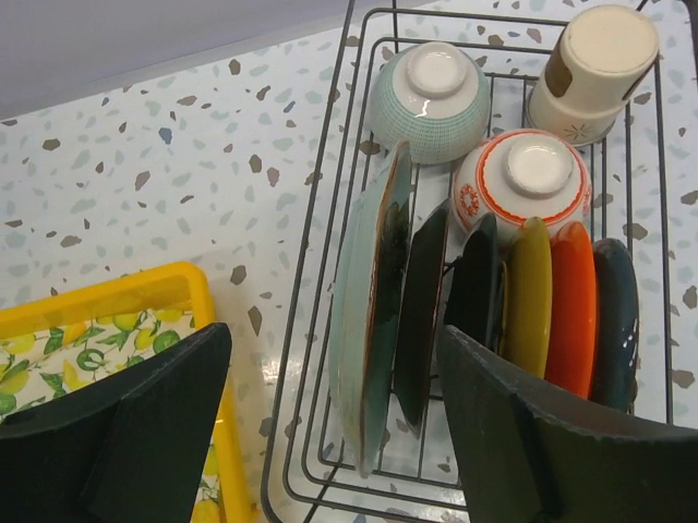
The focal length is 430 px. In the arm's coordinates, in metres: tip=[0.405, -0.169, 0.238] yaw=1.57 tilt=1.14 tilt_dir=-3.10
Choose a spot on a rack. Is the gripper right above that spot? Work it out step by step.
Rack: at (309, 474)
Going straight down, the gripper lands at: (341, 344)
Error right in the picture: about -0.047 m
Error up in the picture: about -0.082 m
Picture right, in the arm's axes = (cos(yaw), sin(yaw)) = (cos(1.57), sin(1.57)) = (0.001, 1.000)
Picture up, in the arm's axes = (-sin(yaw), cos(yaw)) = (-1.000, 0.001)
Move = error right * picture right + error up * picture up = -0.047 * (0.001, 1.000) + (-0.082) * (-1.000, 0.001) = (0.082, -0.047) m
Goal = tip + move = (0.405, -0.169) + (0.082, -0.047) = (0.487, -0.216) m
Length of the move = sqrt(0.082^2 + (-0.047)^2) = 0.095 m
Lined up (within 0.02 m)? 0.095 >= 0.02, so no
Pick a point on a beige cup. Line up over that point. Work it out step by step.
Beige cup: at (606, 49)
Going straight down, the gripper lands at: (341, 344)
Error right in the picture: about 0.178 m
Error up in the picture: about 0.214 m
Picture right, in the arm's axes = (cos(yaw), sin(yaw)) = (cos(1.57), sin(1.57)) = (0.001, 1.000)
Picture up, in the arm's axes = (-sin(yaw), cos(yaw)) = (-1.000, 0.001)
Move = error right * picture right + error up * picture up = 0.178 * (0.001, 1.000) + 0.214 * (-1.000, 0.001) = (-0.214, 0.178) m
Goal = tip + move = (0.405, -0.169) + (-0.214, 0.178) = (0.191, 0.009) m
Length of the move = sqrt((-0.214)^2 + 0.178^2) = 0.278 m
Lined up before moving (within 0.02 m)? 0.278 >= 0.02, so no
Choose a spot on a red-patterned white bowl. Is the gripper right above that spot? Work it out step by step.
Red-patterned white bowl: at (525, 173)
Going straight down, the gripper lands at: (341, 344)
Error right in the picture: about 0.120 m
Error up in the picture: about 0.134 m
Picture right, in the arm's axes = (cos(yaw), sin(yaw)) = (cos(1.57), sin(1.57)) = (0.001, 1.000)
Picture up, in the arm's axes = (-sin(yaw), cos(yaw)) = (-1.000, 0.001)
Move = error right * picture right + error up * picture up = 0.120 * (0.001, 1.000) + 0.134 * (-1.000, 0.001) = (-0.134, 0.120) m
Goal = tip + move = (0.405, -0.169) + (-0.134, 0.120) = (0.271, -0.049) m
Length of the move = sqrt((-0.134)^2 + 0.120^2) = 0.180 m
Lined up (within 0.02 m)? 0.180 >= 0.02, so no
